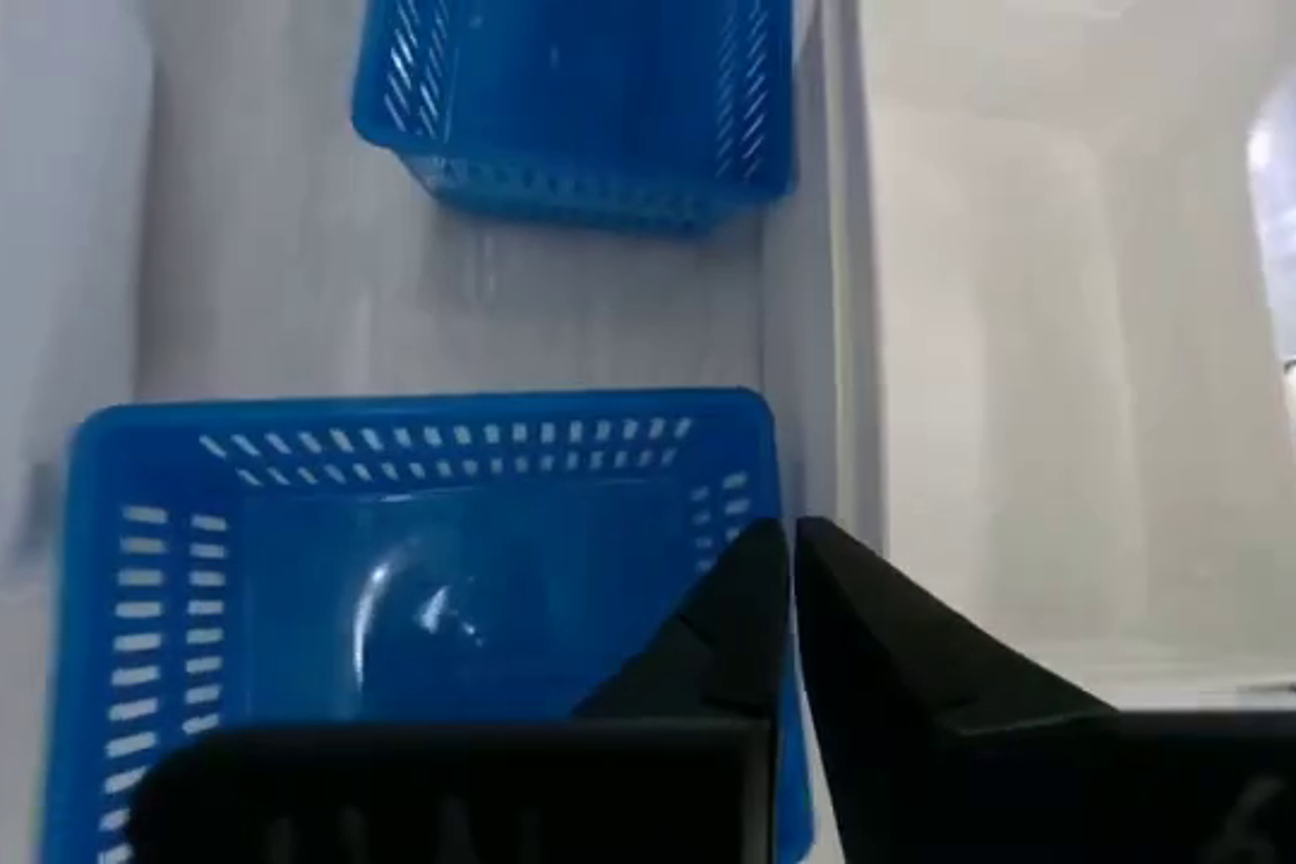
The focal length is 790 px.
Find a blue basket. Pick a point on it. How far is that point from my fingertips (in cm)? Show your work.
Where the fingertips would meet: at (807, 561), depth: about 10.9 cm
Blue basket: at (589, 111), depth: about 26.7 cm
Ahead = object depth - fingertip depth = 26.7 - 10.9 = 15.8 cm
Right of the fingertips: about -5.9 cm
Down from the fingertips: about -12.7 cm
Total distance = sqrt(ahead^2 + right^2 + down^2) = sqrt(15.8^2 + (-5.9)^2 + (-12.7)^2) = 21.1 cm
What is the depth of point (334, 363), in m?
0.230
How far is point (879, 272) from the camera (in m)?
0.168
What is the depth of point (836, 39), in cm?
20.4
